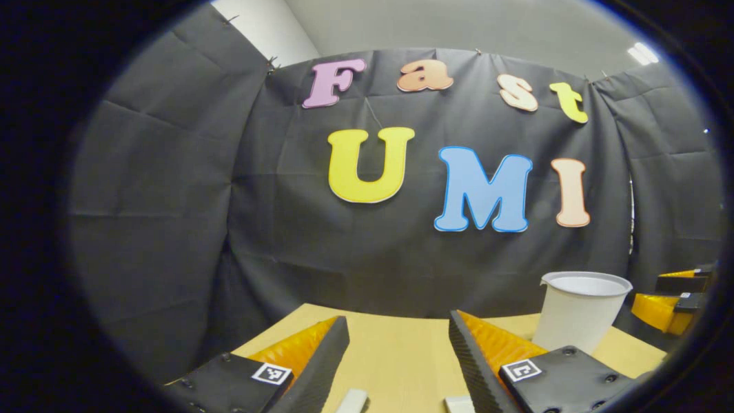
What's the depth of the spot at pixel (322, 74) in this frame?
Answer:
0.866 m.
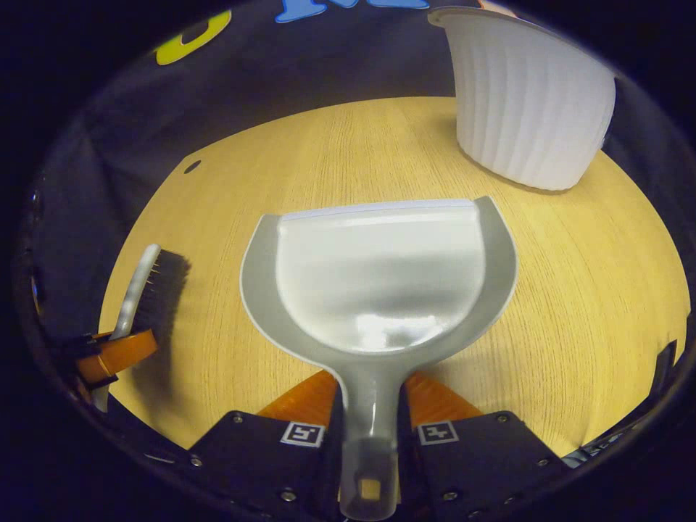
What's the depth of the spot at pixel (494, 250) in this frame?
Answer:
0.141 m.
